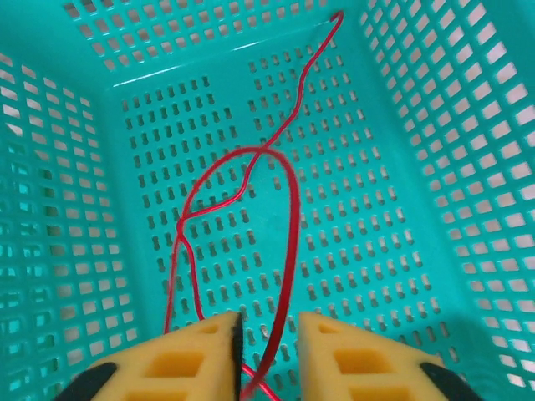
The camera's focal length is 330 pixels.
**Is the teal basket seen at (127, 93) on the gripper's line, within 46 mm?
A) Yes
B) No**
B

**How far must you still advance to be level with the teal basket seen at (127, 93)?
A) 114 mm
B) 301 mm
C) 488 mm
D) 186 mm**
D

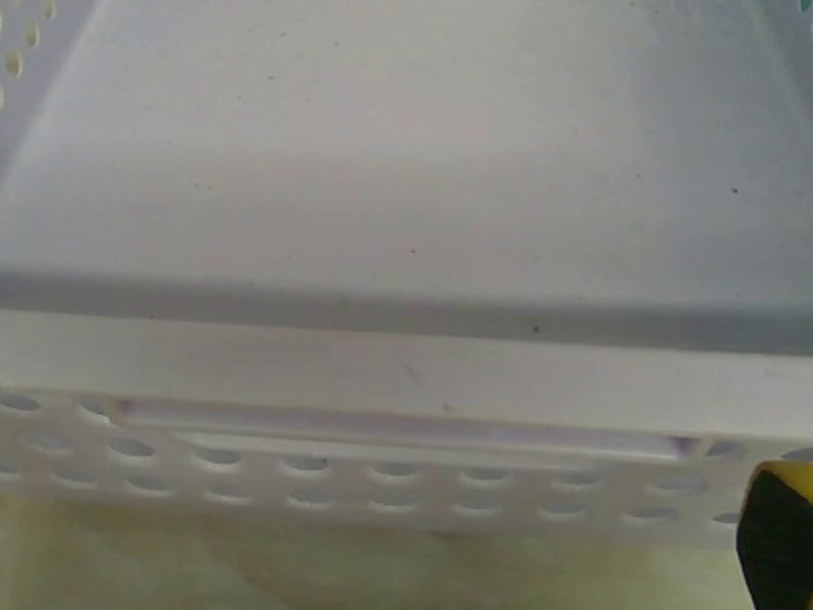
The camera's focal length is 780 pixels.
**How far must you still advance to be level with the basket seen at (411, 131)?
A) 1252 mm
B) 150 mm
C) 617 mm
D) 304 mm**
B

